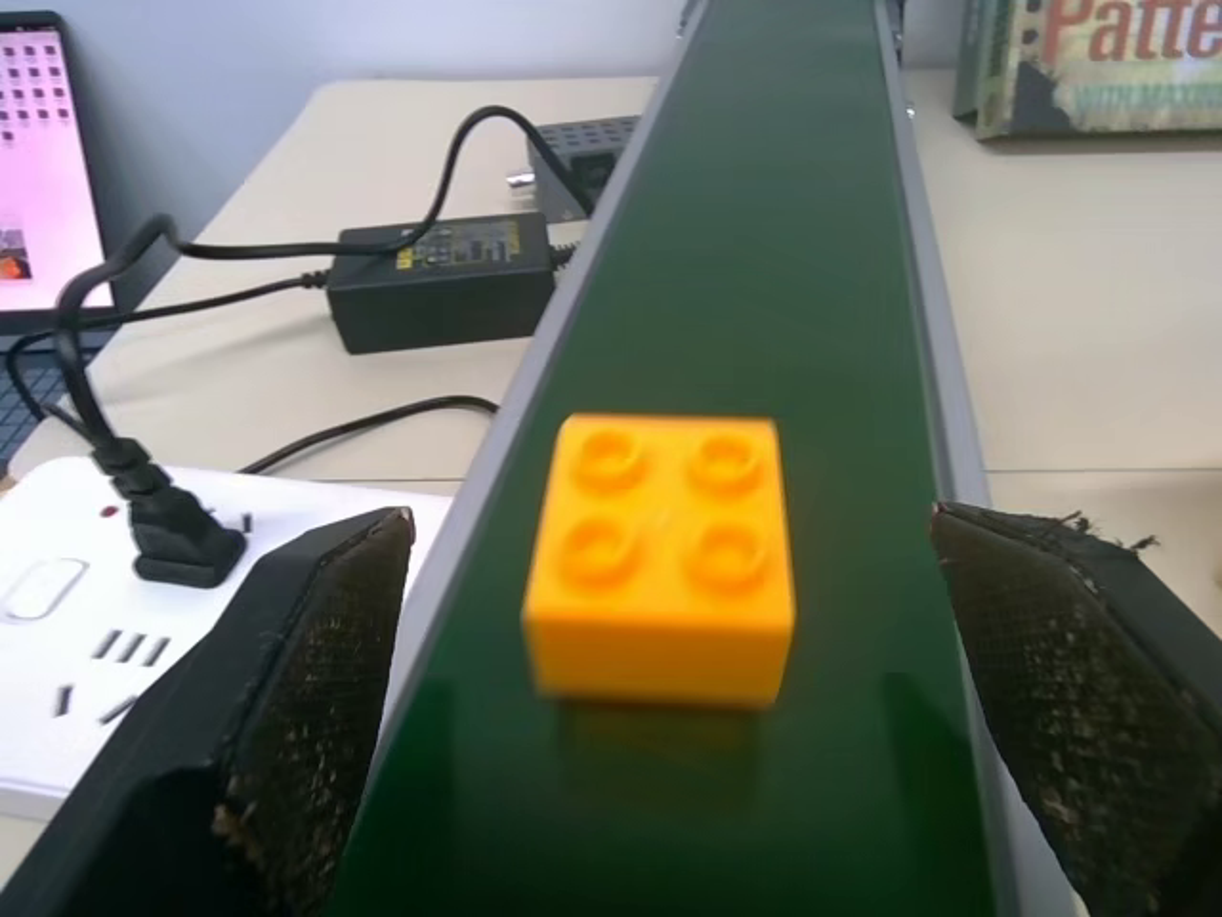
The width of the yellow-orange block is three centimetres.
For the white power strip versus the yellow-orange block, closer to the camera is the yellow-orange block.
